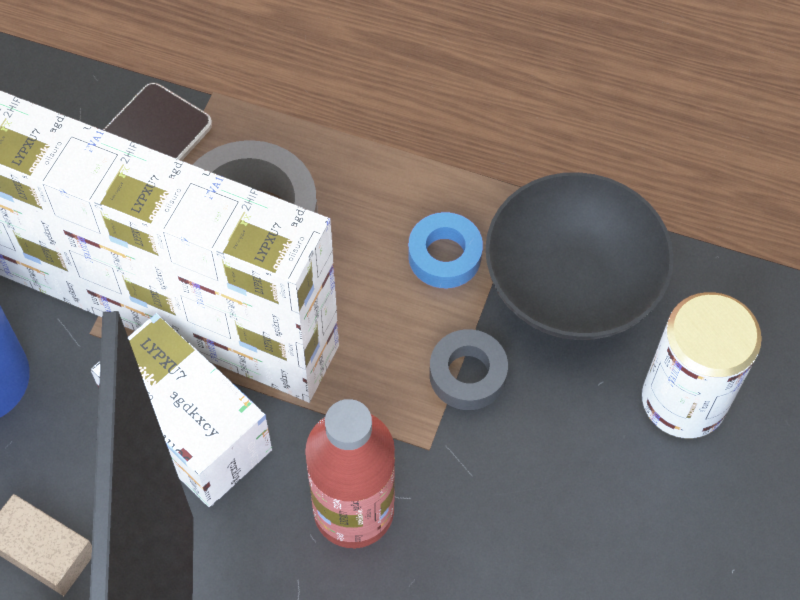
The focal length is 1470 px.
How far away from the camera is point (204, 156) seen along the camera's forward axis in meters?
1.173

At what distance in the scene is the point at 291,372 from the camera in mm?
1090

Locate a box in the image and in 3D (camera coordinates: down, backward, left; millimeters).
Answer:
[42,545], at (175, -1048, 255)

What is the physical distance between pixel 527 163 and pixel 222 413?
1.159 metres

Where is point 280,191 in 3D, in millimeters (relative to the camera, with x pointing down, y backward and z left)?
(-89, -1203, 98)

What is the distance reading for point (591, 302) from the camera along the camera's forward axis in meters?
1.165

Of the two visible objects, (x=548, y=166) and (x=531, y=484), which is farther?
(x=548, y=166)

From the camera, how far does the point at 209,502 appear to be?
108.1 cm

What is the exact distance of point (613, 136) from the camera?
7.055 feet

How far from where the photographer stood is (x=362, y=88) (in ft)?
7.172

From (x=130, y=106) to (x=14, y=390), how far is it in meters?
0.274

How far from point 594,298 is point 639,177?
0.986 m

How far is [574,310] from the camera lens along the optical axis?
116.2 cm

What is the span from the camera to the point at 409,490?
1099 millimetres

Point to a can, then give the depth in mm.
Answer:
(700, 364), 1014 mm

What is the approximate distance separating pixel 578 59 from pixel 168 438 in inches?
52.54

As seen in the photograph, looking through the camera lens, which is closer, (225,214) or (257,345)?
(225,214)

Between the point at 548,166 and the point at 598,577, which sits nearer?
the point at 598,577

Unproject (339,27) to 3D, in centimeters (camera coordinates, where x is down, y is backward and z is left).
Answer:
(-41.5, -223.7, 9.2)
